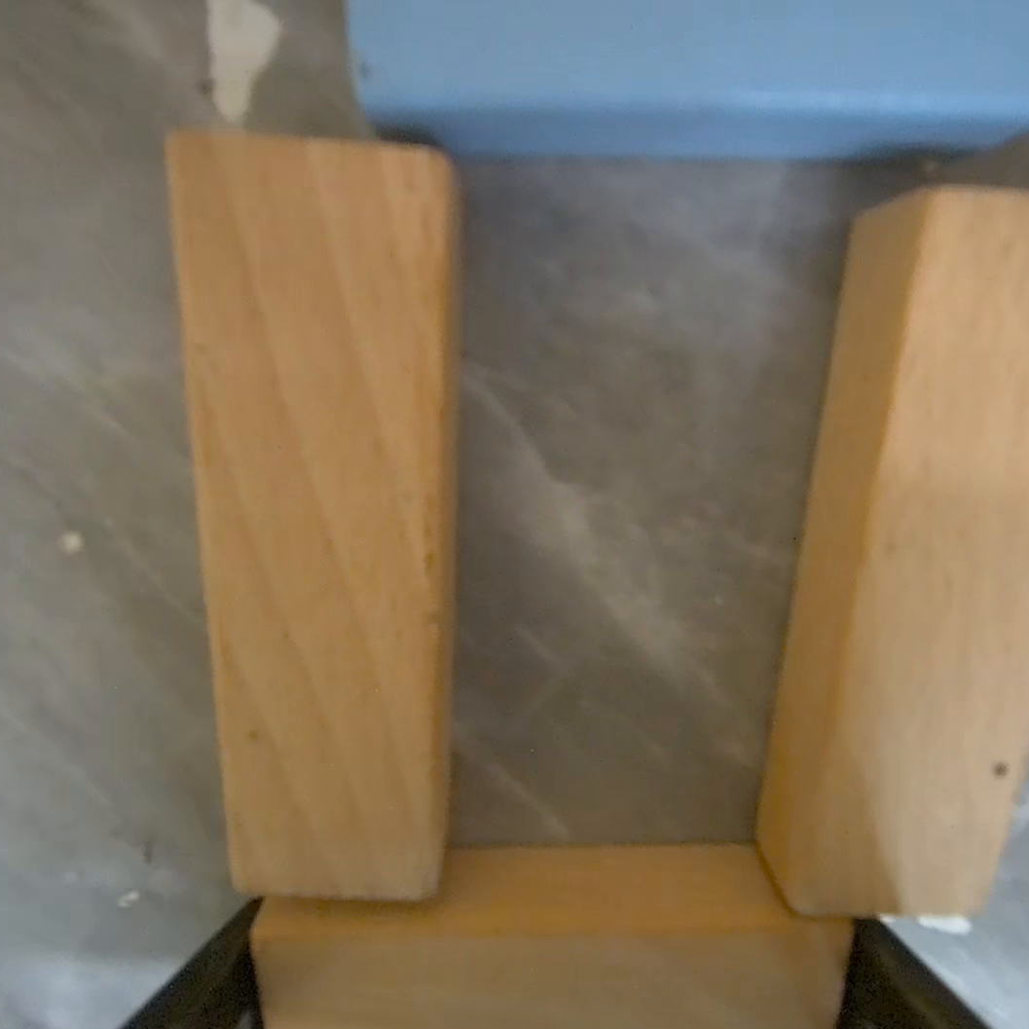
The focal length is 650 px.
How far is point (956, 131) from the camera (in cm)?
6.2
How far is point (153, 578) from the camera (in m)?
0.083
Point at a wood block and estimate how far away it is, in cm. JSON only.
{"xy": [1001, 289], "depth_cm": 6.2}
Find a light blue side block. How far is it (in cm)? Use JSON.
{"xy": [670, 79], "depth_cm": 5.6}
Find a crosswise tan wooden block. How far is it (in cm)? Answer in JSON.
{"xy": [579, 963], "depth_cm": 8.0}
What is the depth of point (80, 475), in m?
0.079
